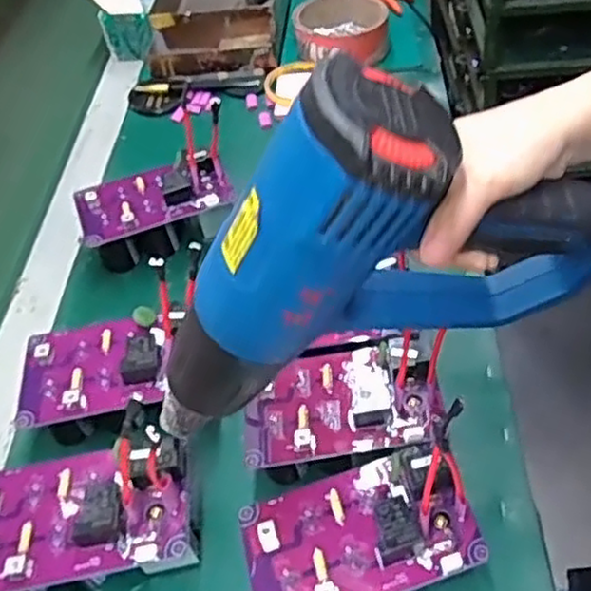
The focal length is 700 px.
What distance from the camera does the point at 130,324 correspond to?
0.576 metres

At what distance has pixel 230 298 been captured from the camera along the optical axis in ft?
1.114

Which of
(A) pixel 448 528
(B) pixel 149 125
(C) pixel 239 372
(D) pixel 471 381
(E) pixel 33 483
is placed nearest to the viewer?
(C) pixel 239 372

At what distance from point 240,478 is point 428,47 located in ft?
2.042

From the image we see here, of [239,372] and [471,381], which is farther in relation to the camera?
[471,381]

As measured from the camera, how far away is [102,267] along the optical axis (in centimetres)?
70.0

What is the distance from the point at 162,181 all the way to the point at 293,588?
40.6 centimetres

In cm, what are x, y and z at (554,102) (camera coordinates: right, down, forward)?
(12.5, -9.4, 32.0)

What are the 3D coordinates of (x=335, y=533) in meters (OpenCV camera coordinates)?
(0.027, 0.146, 0.443)

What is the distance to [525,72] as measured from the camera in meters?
1.116

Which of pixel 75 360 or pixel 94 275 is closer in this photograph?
pixel 75 360

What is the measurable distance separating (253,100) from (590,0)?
2.001 feet

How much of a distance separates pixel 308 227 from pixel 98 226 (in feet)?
1.388

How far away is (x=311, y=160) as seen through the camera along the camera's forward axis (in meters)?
0.277

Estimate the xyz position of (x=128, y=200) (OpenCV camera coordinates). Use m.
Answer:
(-0.151, -0.090, 0.674)

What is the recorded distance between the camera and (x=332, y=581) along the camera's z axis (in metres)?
0.425

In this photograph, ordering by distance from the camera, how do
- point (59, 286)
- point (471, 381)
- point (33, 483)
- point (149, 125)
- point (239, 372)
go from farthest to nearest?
point (149, 125)
point (59, 286)
point (471, 381)
point (33, 483)
point (239, 372)

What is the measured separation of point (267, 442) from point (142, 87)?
21.39 inches

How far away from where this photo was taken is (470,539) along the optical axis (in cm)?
42.5

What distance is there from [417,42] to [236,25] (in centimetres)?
24.1

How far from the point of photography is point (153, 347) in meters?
0.546

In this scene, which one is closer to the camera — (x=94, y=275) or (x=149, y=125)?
(x=94, y=275)

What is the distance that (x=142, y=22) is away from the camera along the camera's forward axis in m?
0.910
